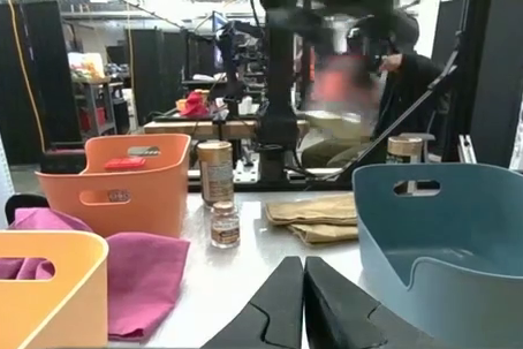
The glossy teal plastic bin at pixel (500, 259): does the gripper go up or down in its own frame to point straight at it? Down.
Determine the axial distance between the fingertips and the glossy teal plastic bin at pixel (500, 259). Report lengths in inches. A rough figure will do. 12 inches.
